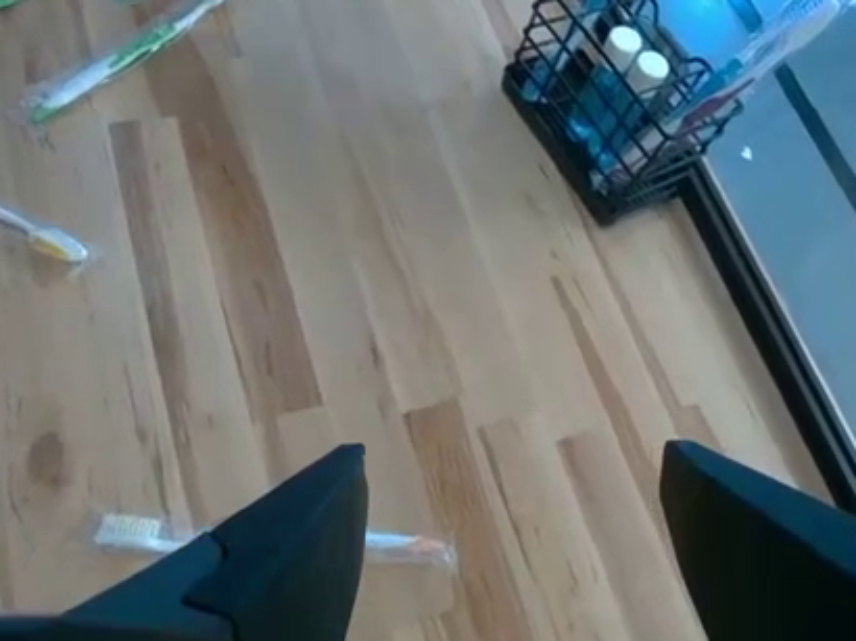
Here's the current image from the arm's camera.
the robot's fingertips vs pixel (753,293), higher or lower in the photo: Lower.
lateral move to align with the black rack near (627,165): 0.108 metres to the right.
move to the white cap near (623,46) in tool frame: 0.098 metres to the right, 0.088 metres up, 0.405 metres forward.
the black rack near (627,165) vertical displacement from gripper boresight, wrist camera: 0.009 metres up.
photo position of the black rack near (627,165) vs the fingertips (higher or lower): Higher.
